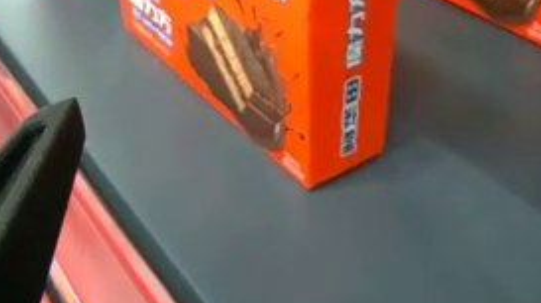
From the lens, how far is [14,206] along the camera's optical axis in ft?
0.308

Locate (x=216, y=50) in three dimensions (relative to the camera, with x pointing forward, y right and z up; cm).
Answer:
(28.8, -2.3, 4.4)

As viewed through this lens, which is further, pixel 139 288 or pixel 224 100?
pixel 224 100

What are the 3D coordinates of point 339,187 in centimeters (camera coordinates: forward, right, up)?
(27.2, 3.0, -1.5)

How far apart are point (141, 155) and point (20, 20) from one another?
0.145m

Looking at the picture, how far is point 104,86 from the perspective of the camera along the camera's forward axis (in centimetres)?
32.6

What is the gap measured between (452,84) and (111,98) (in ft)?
0.558

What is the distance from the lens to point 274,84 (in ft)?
0.852

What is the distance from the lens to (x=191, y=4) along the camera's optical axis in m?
0.292

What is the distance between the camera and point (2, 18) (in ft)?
1.239

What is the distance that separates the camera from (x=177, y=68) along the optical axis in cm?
32.9

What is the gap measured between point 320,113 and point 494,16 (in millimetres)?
174

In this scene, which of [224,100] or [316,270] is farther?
[224,100]

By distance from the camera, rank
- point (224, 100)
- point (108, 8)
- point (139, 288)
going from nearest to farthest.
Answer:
1. point (139, 288)
2. point (224, 100)
3. point (108, 8)

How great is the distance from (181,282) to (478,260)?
11.1 centimetres

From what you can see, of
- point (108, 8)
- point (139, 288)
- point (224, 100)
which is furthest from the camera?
point (108, 8)

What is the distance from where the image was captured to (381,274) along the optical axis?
0.238m

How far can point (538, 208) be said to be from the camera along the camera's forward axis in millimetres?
262

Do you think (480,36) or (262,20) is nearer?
(262,20)

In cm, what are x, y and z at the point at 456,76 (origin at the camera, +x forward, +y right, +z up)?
(33.1, 9.6, 3.8)

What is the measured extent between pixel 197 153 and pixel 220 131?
0.017 meters

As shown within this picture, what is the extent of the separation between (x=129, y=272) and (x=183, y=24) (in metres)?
0.123

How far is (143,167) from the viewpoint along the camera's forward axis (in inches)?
11.11
